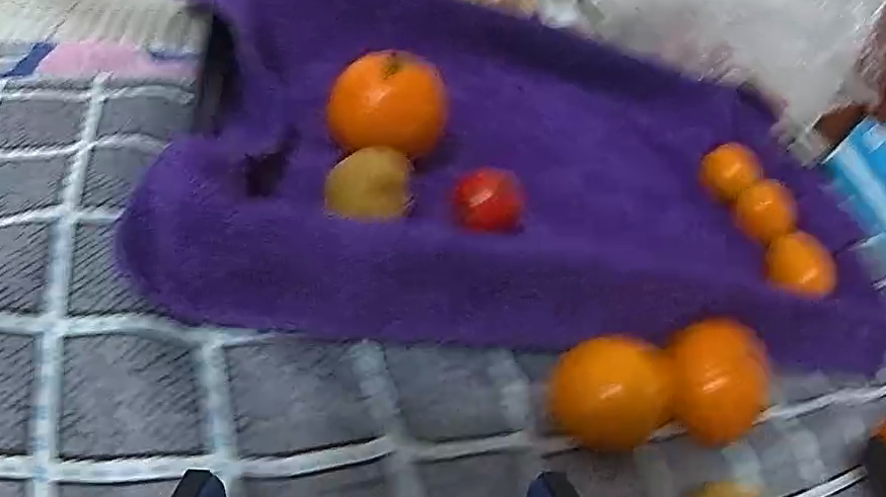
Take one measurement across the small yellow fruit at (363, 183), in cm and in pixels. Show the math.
Physical size ≈ 2.5 cm
Edge pixels: (325, 183), (409, 183)
Size in the image = 409 - 325 = 84 px
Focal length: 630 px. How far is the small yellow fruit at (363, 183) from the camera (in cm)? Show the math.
Distance = focal length · physical size / size in the image = 630 · 2.5 / 84 = 18.8 cm
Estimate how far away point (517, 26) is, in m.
0.311
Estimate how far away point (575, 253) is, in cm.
16.7
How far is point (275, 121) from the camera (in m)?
0.204
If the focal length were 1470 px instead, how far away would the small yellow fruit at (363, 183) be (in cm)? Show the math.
Distance = focal length · physical size / size in the image = 1470 · 2.5 / 84 = 43.8 cm
